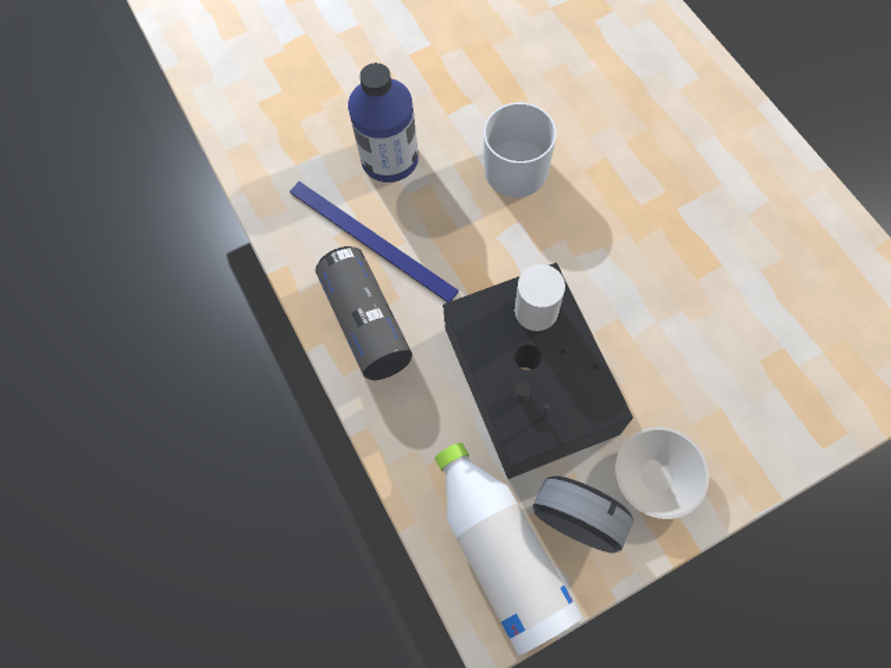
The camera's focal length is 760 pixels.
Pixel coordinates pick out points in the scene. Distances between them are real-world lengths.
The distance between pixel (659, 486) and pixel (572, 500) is 4.9 in.
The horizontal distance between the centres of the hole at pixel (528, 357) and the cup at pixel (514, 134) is 9.7 in.
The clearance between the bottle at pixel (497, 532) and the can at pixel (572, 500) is 0.3 in.
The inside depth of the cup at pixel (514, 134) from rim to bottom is 2.4 in.
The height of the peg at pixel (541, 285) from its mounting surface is 2.3 in.
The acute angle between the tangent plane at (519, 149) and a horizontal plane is 0 deg.
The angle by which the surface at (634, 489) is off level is 39 deg.
